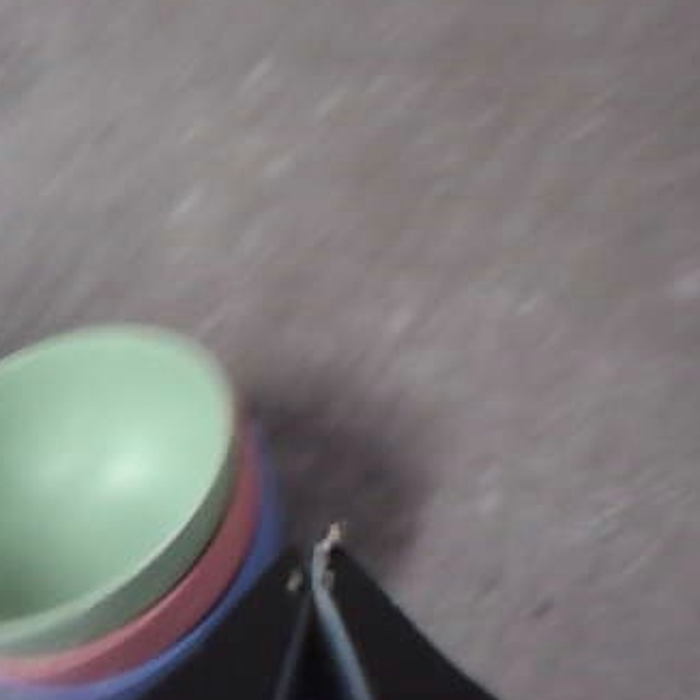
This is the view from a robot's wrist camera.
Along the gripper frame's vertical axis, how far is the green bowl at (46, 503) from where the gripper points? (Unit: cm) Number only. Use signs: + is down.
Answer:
13.9
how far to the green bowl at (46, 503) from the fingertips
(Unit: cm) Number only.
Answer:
33.1
